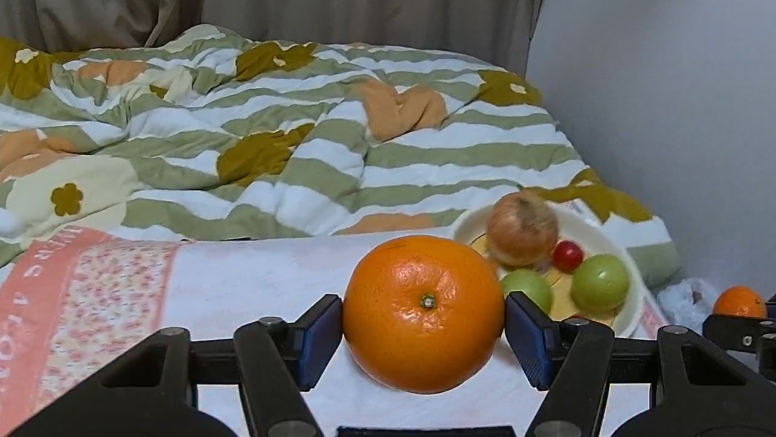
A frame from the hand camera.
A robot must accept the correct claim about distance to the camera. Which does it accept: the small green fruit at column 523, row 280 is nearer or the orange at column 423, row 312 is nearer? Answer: the orange is nearer
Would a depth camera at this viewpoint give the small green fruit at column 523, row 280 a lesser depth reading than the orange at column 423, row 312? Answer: no
